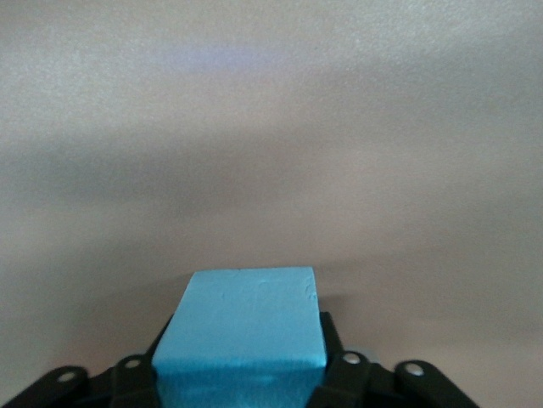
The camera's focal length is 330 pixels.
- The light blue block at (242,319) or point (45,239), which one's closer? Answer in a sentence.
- The nearer one is the light blue block at (242,319).
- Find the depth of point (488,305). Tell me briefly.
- Maybe 16.6 centimeters.
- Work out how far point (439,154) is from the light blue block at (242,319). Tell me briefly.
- 10.7 centimeters or so.
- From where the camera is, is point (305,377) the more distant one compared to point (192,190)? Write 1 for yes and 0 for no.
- 0
